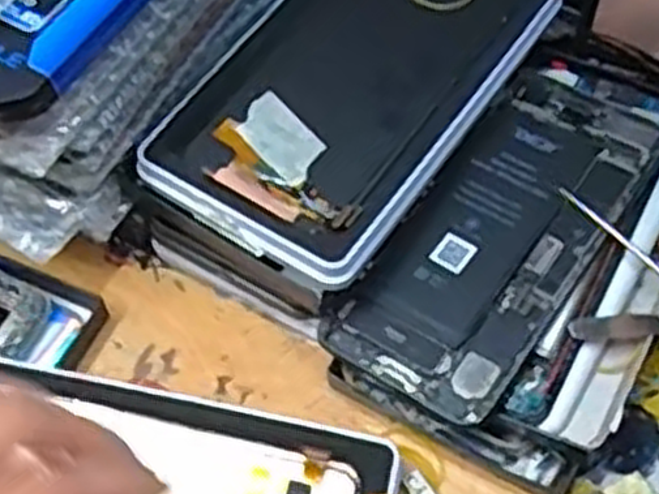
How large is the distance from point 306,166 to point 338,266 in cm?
4.9

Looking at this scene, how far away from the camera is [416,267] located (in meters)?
0.398

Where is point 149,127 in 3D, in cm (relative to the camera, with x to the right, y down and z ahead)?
(-7.1, -4.8, 40.0)

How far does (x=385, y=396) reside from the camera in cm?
39.8

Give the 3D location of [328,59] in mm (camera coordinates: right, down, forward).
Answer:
(0, -79, 423)

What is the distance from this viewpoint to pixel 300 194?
385 millimetres

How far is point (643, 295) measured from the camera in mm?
400

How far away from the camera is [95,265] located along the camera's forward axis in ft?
1.422

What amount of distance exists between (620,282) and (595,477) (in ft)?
0.256

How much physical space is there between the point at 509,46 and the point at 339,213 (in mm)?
110

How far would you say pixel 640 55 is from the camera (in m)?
0.441

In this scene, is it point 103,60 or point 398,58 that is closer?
point 103,60

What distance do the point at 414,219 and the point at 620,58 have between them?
0.410 ft

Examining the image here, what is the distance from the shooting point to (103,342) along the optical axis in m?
0.416

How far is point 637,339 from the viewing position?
388 mm

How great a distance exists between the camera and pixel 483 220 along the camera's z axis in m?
0.404

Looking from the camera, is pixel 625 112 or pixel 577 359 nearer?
pixel 577 359

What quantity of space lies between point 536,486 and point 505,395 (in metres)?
0.040

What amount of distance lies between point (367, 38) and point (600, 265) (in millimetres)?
138

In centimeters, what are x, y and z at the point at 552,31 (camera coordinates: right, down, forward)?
(10.7, -10.3, 47.8)

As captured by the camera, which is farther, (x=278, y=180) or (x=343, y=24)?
(x=343, y=24)
